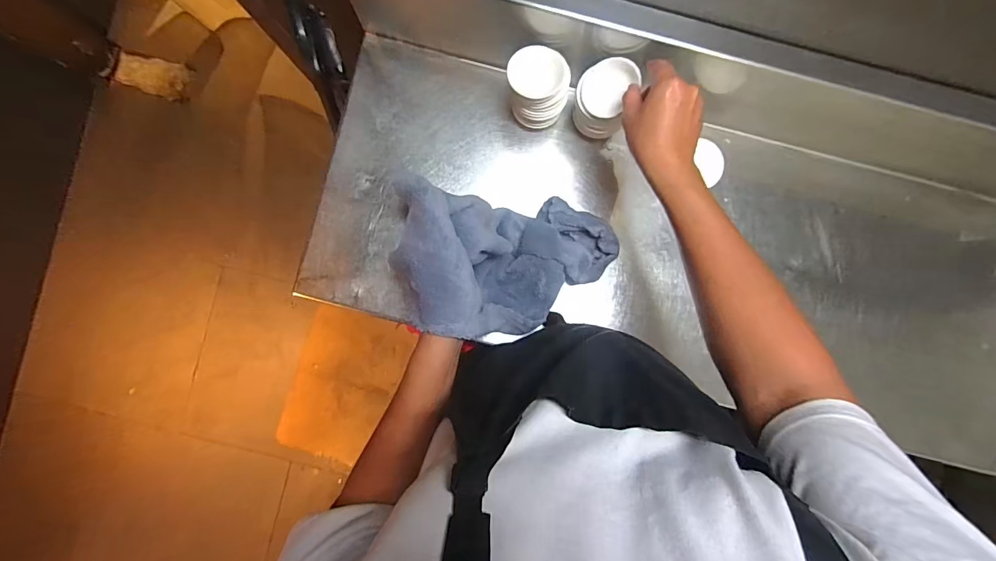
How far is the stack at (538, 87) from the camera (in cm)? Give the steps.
Opposite edges: (538, 45), (538, 130)
Actual span ≈ 11.7 cm
Span in the image = 130 - 45 = 85 px
Focal length ≈ 430 px
Depth = focal length · actual span / span in the image = 430 · 11.7 / 85 = 59.2 cm
